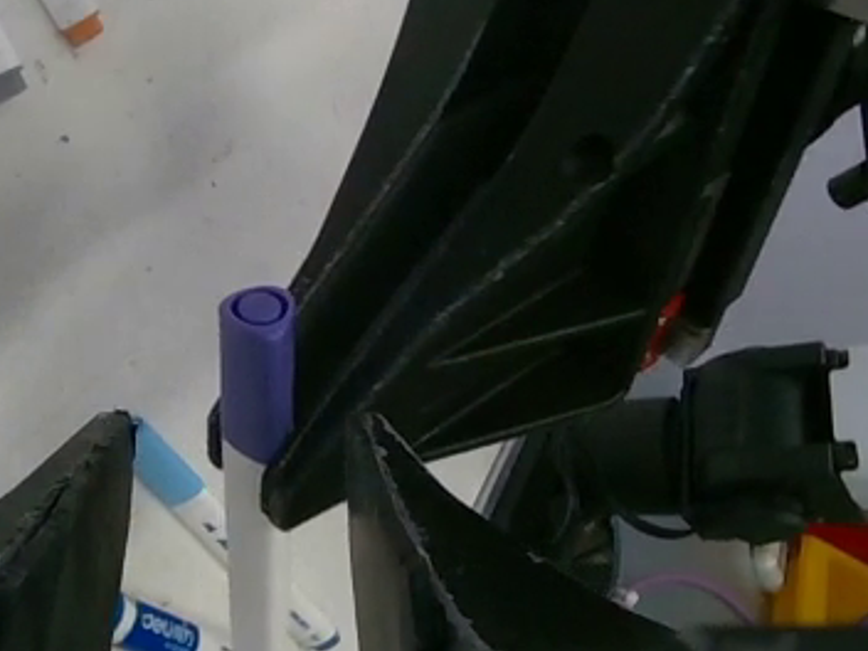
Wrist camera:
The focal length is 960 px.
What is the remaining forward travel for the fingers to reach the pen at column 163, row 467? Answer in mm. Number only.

65

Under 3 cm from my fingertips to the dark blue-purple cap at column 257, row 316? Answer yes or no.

Yes.

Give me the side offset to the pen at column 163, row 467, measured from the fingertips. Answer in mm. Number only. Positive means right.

-31

